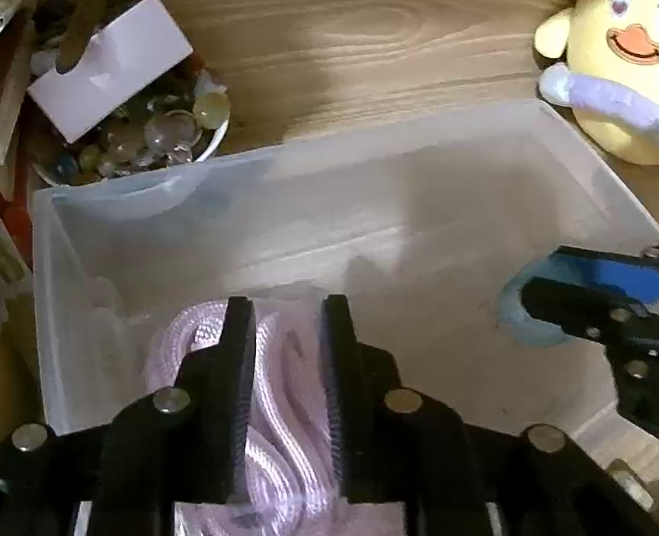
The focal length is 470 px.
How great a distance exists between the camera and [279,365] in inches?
7.12

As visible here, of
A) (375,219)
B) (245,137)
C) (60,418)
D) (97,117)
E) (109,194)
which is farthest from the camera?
(245,137)

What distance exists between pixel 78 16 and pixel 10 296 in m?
0.15

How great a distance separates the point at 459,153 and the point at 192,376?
0.624ft

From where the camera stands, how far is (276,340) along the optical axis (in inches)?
7.26

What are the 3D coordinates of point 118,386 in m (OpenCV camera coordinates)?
(-0.085, 0.051, 0.176)

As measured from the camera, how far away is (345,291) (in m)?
0.24

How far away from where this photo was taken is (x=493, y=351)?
22.6 cm

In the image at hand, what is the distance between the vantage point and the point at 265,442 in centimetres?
16.4

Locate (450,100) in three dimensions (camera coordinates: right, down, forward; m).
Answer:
(0.100, -0.132, 0.351)

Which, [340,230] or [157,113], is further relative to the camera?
[340,230]

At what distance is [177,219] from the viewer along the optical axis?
188mm

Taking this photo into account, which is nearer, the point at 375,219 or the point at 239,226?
the point at 239,226

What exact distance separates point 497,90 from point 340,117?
0.485 feet

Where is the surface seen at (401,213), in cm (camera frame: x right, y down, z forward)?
(4.0, -3.0, 25.7)

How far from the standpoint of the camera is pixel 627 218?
20.1 centimetres

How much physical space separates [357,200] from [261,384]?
0.342 ft

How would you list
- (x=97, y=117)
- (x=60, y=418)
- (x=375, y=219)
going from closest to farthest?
(x=60, y=418), (x=97, y=117), (x=375, y=219)

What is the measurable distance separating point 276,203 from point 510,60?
288mm

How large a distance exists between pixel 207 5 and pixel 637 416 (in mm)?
280

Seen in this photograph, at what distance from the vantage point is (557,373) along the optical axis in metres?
0.22

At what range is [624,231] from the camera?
0.20 metres

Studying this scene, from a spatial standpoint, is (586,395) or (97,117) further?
(586,395)
